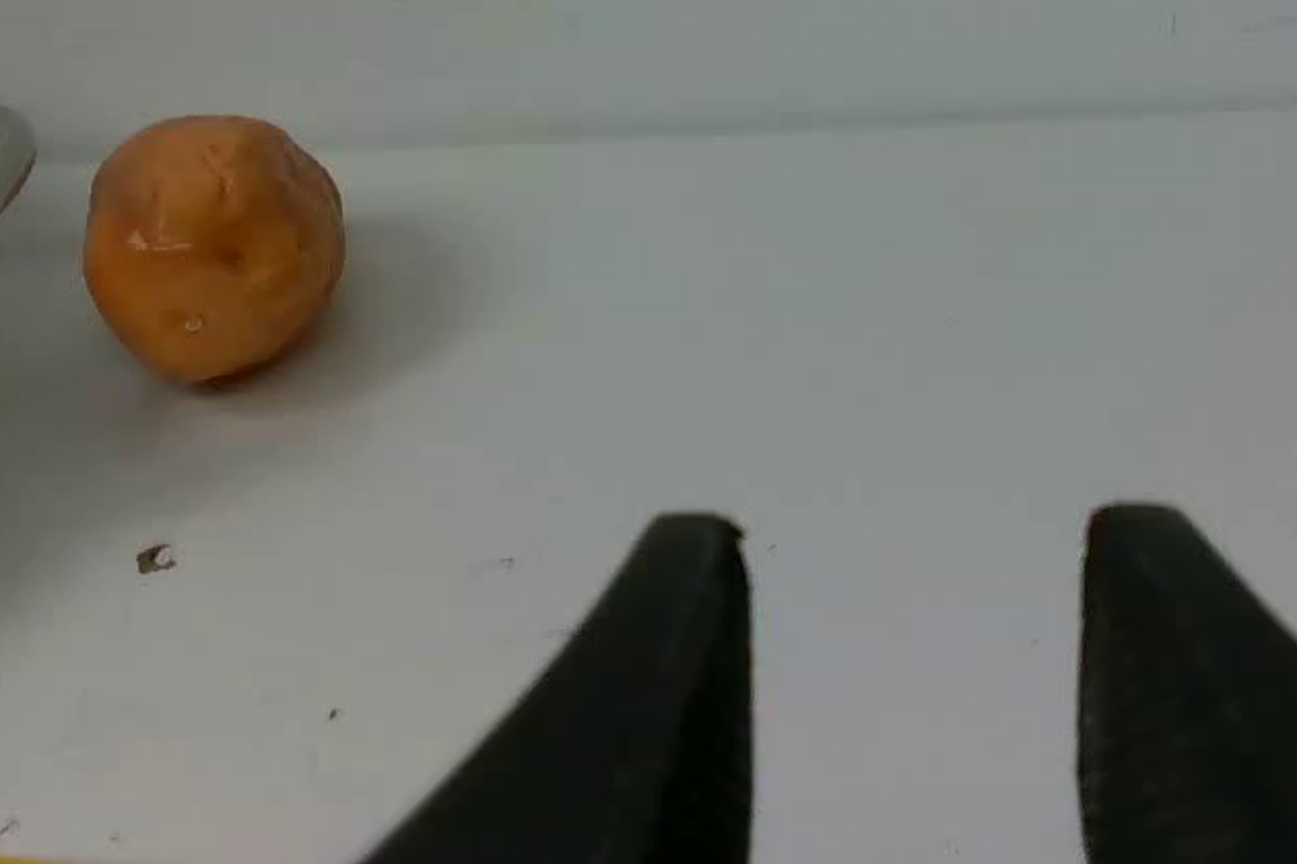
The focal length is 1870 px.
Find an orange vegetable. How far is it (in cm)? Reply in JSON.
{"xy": [211, 258], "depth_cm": 44.6}
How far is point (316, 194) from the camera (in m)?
0.48
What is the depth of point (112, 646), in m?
0.39
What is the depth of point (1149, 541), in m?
0.11
